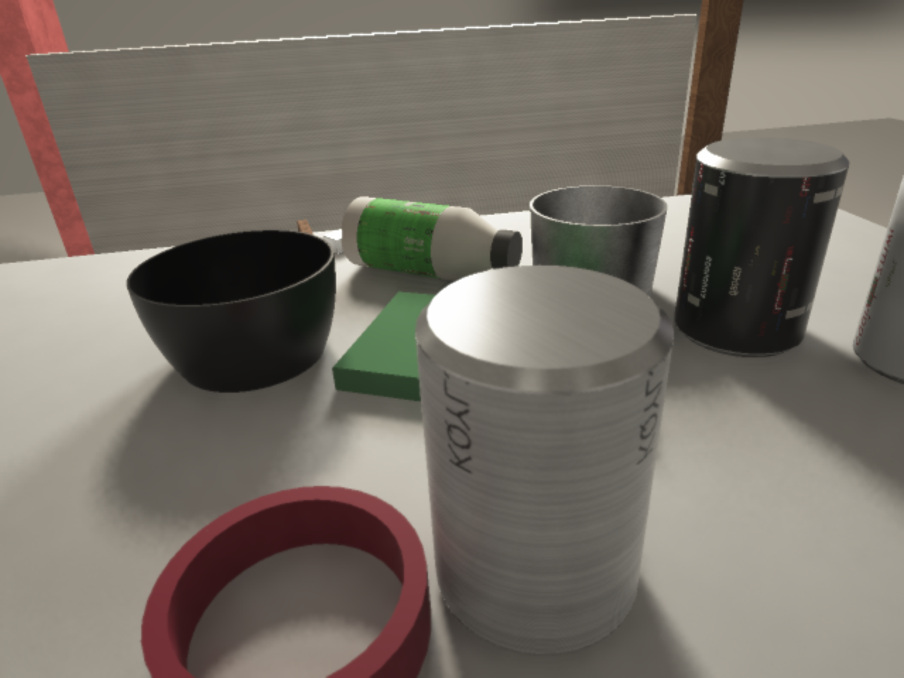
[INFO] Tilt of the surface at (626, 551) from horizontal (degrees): 90
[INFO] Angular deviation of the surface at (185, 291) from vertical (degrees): 12
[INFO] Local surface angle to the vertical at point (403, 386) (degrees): 0
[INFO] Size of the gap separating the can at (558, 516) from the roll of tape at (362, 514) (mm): 4
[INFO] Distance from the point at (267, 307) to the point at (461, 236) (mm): 165
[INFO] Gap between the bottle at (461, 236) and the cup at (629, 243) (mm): 10
